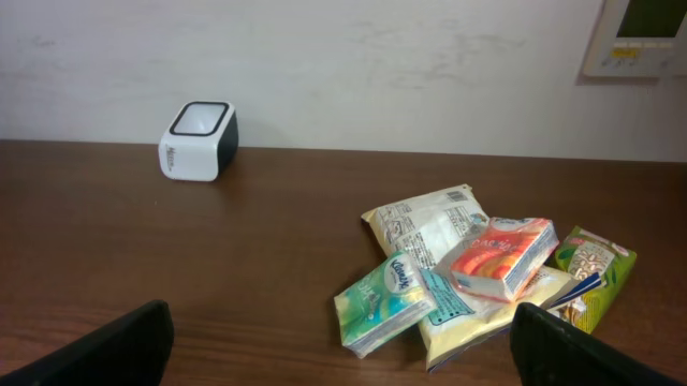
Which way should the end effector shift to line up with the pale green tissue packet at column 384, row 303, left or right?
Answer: For the pale green tissue packet at column 384, row 303, it's right.
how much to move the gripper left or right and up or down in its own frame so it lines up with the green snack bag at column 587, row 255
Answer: To center the green snack bag at column 587, row 255 on the tool axis, the gripper moves 21.3 cm right and 10.3 cm down.
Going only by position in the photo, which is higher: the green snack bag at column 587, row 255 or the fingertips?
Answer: In the photo, the green snack bag at column 587, row 255 appears higher than the fingertips.
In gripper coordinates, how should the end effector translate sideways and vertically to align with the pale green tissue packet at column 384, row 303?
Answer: Aligning the claw with the pale green tissue packet at column 384, row 303 in the tool frame takes 3.1 cm right and 10.6 cm down.
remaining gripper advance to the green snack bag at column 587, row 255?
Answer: Looks like 17.9 cm.
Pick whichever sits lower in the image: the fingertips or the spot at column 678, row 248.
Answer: In the image, the fingertips appear lower than the spot at column 678, row 248.
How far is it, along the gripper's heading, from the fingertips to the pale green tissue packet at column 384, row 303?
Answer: I'd say 12.2 cm.
